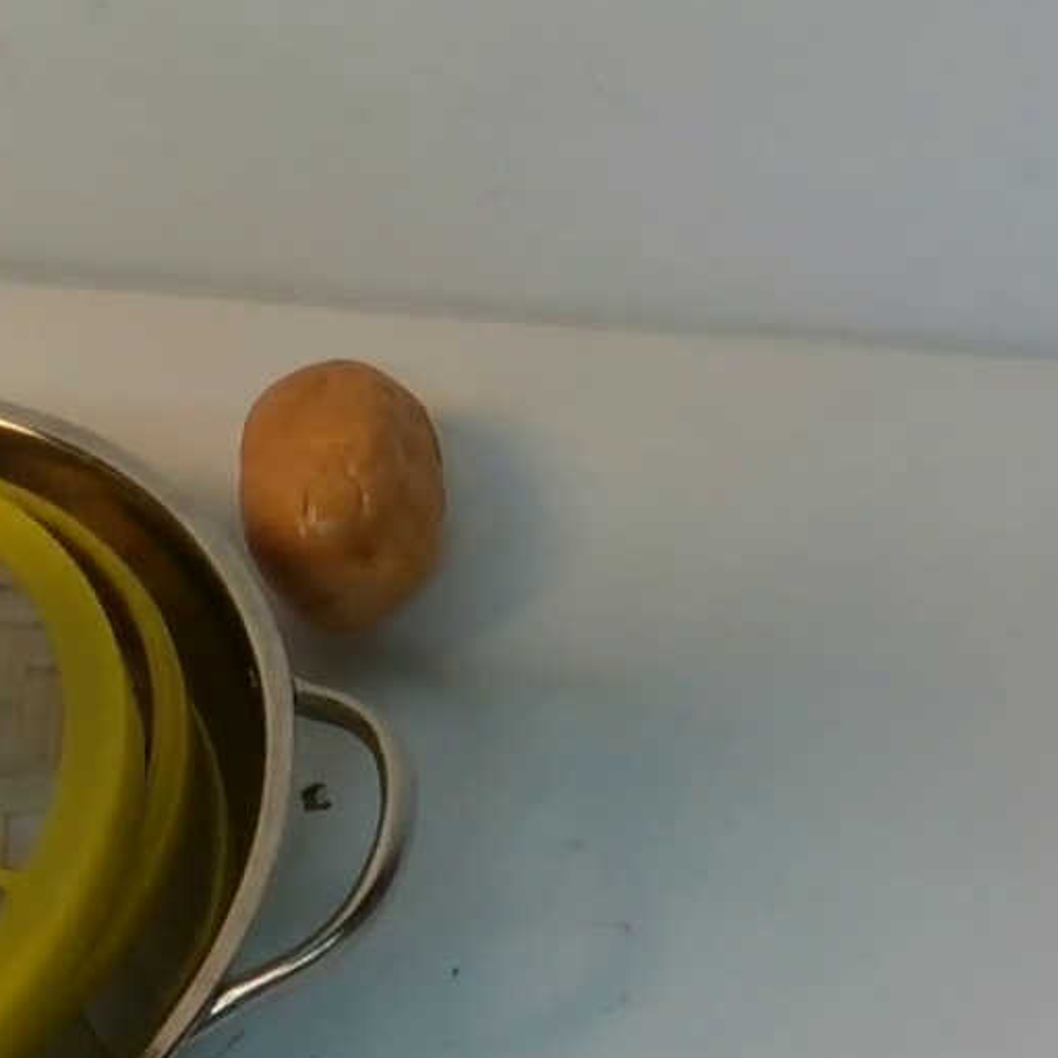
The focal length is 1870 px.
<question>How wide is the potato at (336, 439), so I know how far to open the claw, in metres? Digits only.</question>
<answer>0.059</answer>
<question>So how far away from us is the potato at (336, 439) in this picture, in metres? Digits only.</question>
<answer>0.545</answer>
